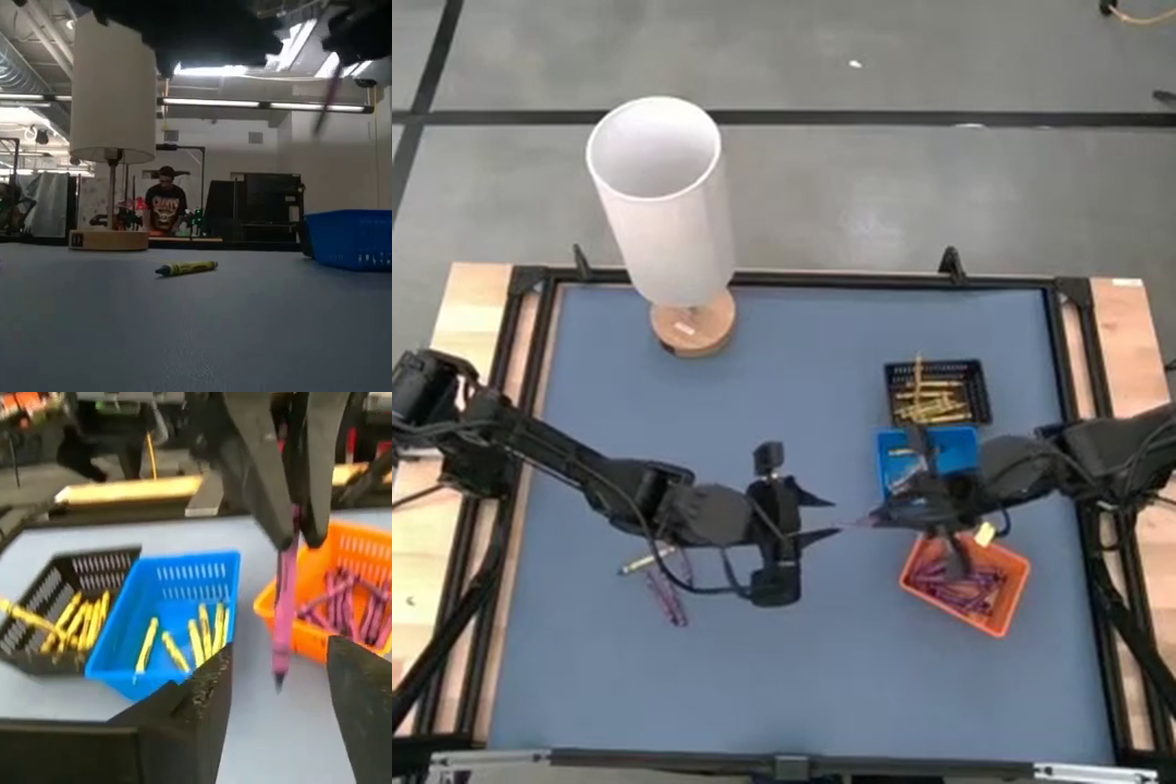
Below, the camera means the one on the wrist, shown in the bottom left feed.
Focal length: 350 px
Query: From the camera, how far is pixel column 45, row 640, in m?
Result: About 0.388 meters from the camera.
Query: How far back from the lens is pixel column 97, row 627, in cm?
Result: Pixel column 97, row 627 sits about 39.1 centimeters away.
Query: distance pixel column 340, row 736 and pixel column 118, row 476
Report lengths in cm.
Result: The distance is about 266.6 centimeters.
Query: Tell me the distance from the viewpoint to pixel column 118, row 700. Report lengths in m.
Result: Estimated at 0.324 meters.
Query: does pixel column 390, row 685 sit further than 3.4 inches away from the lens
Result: No
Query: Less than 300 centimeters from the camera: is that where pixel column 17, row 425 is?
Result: Yes
